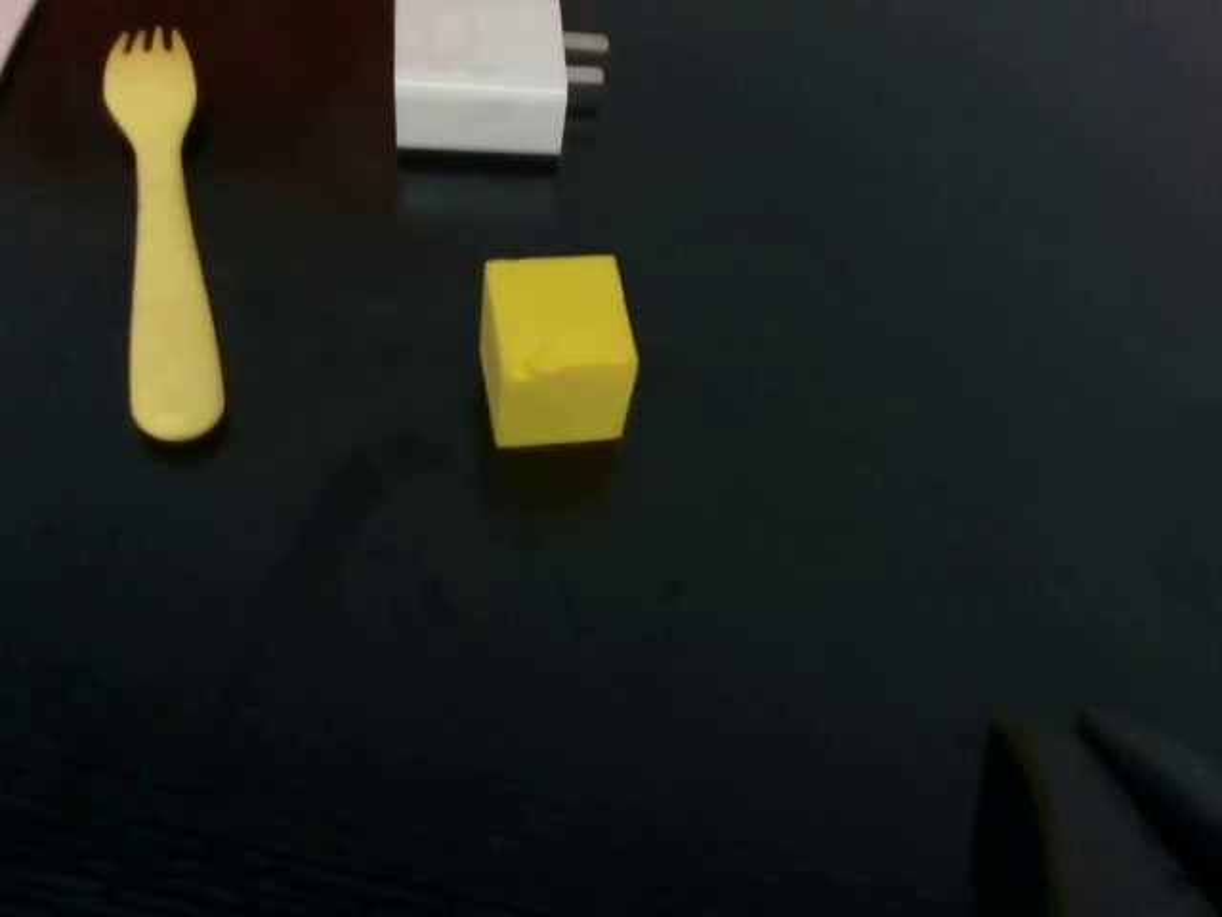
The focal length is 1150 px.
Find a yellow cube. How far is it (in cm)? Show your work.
Position in the image: (558, 348)
Opposite edges: (553, 259), (563, 442)
Size in the image = sqrt((563 - 553)^2 + (442 - 259)^2) = 183 px
Physical size: about 4.9 cm
Depth = focal length * physical size / size in the image = 1150 * 4.9 / 183 = 30.8 cm
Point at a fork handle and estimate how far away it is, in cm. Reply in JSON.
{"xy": [176, 386], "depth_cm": 30.0}
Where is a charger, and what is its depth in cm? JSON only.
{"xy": [493, 75], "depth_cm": 35.7}
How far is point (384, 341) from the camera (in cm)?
33.1
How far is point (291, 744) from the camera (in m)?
0.268
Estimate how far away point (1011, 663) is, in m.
0.308
